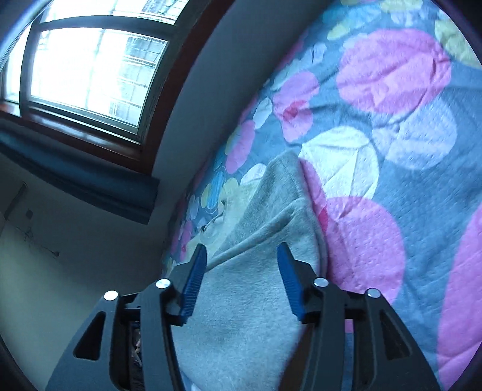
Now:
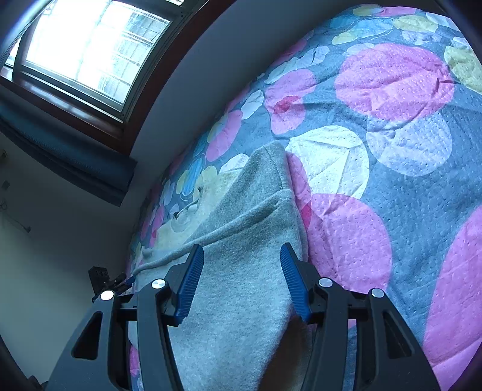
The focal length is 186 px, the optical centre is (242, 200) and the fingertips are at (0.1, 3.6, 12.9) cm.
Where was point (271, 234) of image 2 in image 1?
[291, 241]
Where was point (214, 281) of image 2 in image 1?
[243, 289]
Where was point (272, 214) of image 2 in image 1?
[289, 223]
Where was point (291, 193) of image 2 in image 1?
[306, 201]
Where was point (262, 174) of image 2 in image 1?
[279, 184]
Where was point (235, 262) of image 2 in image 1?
[261, 270]
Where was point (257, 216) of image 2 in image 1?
[276, 226]
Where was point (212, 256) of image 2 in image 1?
[240, 266]
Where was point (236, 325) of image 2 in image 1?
[263, 328]
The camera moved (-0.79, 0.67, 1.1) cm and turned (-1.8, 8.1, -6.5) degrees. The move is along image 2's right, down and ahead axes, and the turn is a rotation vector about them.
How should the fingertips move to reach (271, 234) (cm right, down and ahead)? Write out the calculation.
Match in image 1: (291, 241)
Lens distortion: too large to triangulate
Depth ≈ 16.6 cm
Right of the camera = (x - centre x) · depth / focal length = (271 - 242) · 16.6 / 186 = 2.6 cm
Down from the camera = (y - centre y) · depth / focal length = (234 - 200) · 16.6 / 186 = 3.0 cm
From the fingertips = (right, down, depth) - fingertips = (2.6, 3.0, 16.6) - (0.1, 3.6, 12.9) = (2.5, -0.6, 3.7) cm
Is that point where the fingertips would close? no
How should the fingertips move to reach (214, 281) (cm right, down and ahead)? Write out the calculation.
Match in image 1: (243, 289)
Lens distortion: small
Without the rotation = (243, 289) rotated by (1.8, -8.1, 6.5) degrees = (207, 281)
Disparity in x = 207 - 214 = -7 px, too small to triangulate
Depth ≈ 19.7 cm
Right of the camera ≈ -3.1 cm
Down from the camera ≈ 9.3 cm
From the fingertips = (right, down, depth) - fingertips = (-3.1, 9.3, 19.7) - (0.1, 3.6, 12.9) = (-3.2, 5.7, 6.8) cm
Is that point where the fingertips would close? no
